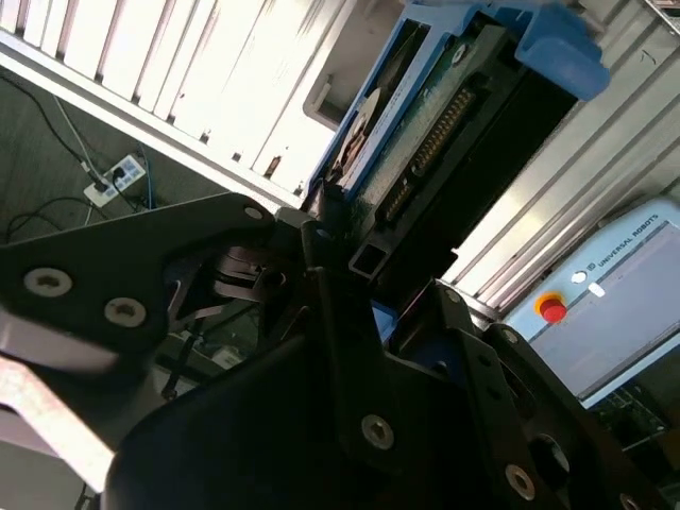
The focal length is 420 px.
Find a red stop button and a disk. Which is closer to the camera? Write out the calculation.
Red stop button: at (550, 308), depth ≈ 51.2 cm
Disk: at (425, 118), depth ≈ 11.4 cm
Compare the depths: 11.4 < 51.2
Closer to the camera: disk
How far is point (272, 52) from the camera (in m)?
0.42
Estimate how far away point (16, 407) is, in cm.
6.6
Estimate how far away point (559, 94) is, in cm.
9.4
